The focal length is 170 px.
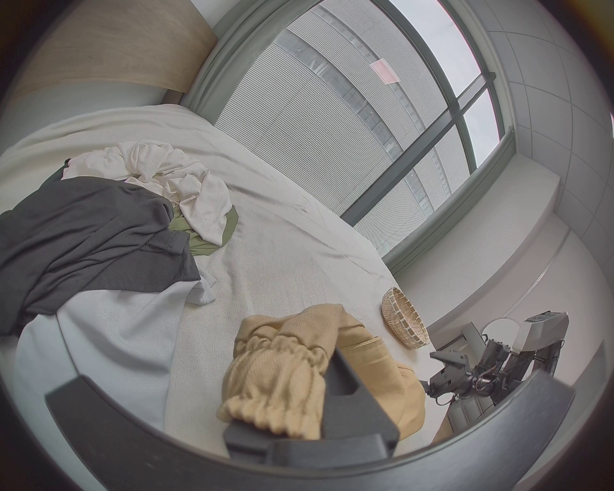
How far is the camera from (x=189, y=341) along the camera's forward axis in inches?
5.96

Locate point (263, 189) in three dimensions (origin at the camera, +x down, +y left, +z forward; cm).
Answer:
(-21.3, 16.3, 59.5)

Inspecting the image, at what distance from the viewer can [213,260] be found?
0.852ft

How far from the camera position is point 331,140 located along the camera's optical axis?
3.641 ft

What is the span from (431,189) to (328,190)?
43.85 inches

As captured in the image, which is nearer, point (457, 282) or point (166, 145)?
point (166, 145)

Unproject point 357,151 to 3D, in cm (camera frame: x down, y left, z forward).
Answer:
(-76.1, -41.4, 119.9)

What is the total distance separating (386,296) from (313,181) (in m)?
1.032

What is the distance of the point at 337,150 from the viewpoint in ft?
3.836

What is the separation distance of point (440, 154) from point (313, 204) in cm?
139.6

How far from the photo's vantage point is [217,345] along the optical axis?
0.173 meters

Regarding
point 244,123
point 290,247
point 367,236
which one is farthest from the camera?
point 367,236

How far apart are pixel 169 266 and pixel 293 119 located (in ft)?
3.953

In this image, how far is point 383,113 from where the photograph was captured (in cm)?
101.6

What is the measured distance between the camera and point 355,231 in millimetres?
1465

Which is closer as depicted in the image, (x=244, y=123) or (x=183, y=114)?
(x=183, y=114)

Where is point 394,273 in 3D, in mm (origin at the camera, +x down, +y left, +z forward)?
(341, -1076, 1860)

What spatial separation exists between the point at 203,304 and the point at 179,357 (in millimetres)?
75

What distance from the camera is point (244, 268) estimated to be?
296 mm

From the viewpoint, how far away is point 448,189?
142.3 cm

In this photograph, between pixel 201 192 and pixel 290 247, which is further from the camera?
pixel 290 247

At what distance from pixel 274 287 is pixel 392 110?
5.122 feet

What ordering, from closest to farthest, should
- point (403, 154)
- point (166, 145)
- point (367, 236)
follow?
point (166, 145), point (403, 154), point (367, 236)
